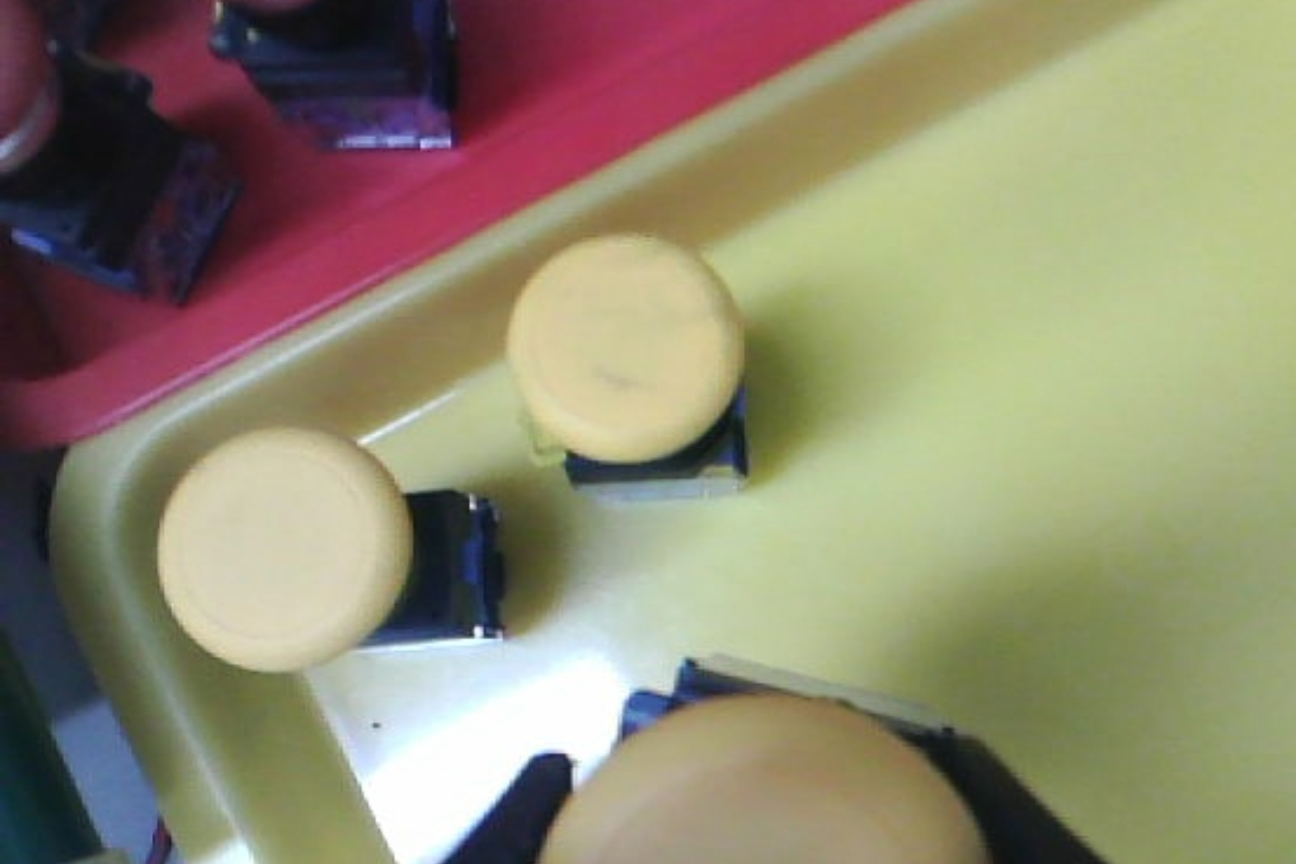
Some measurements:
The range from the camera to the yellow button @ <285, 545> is 17.8 centimetres.
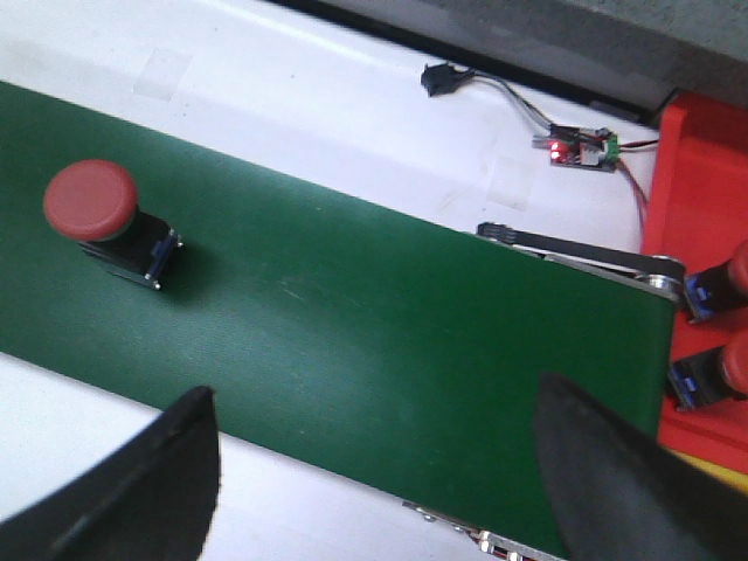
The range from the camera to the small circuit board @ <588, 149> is 42.5 centimetres.
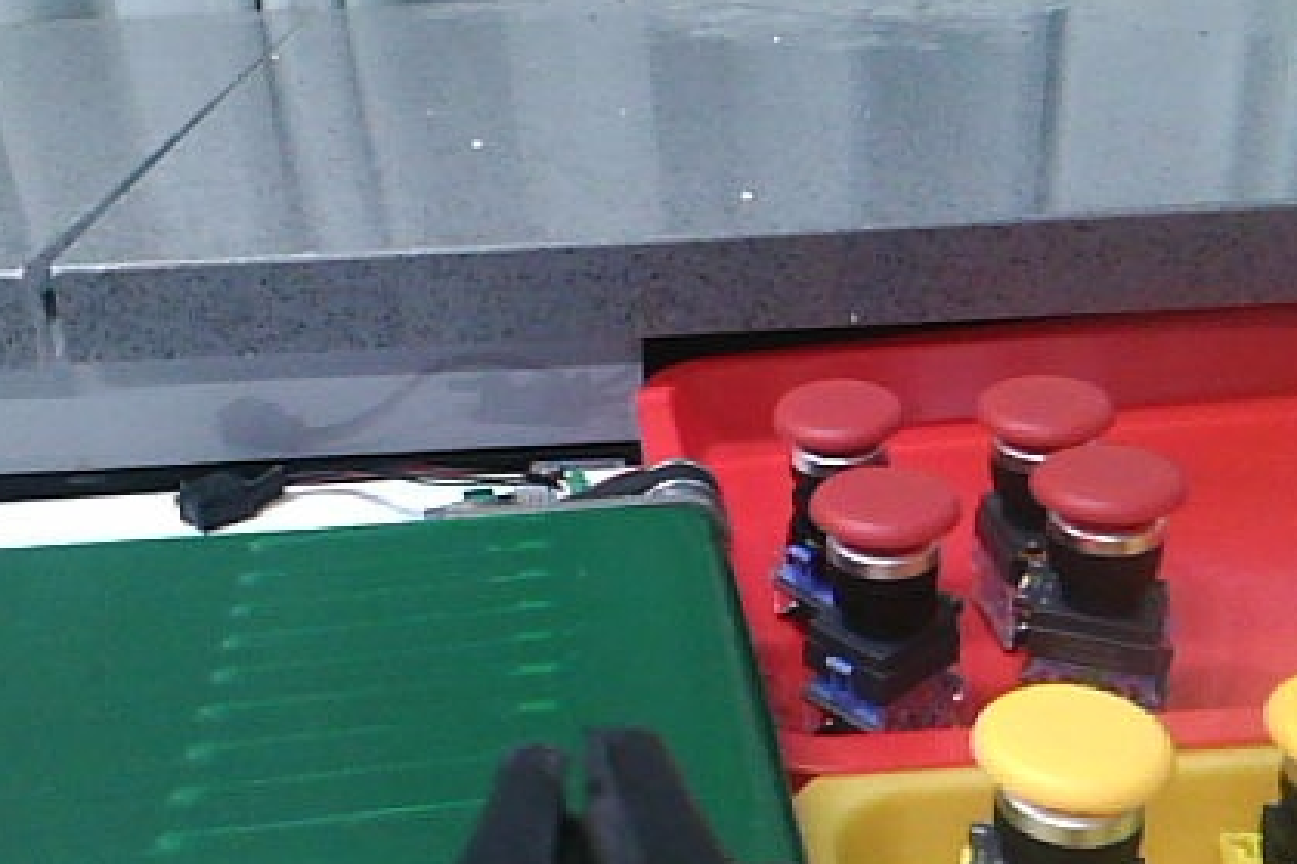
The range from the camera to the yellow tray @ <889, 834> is 36.6 centimetres.
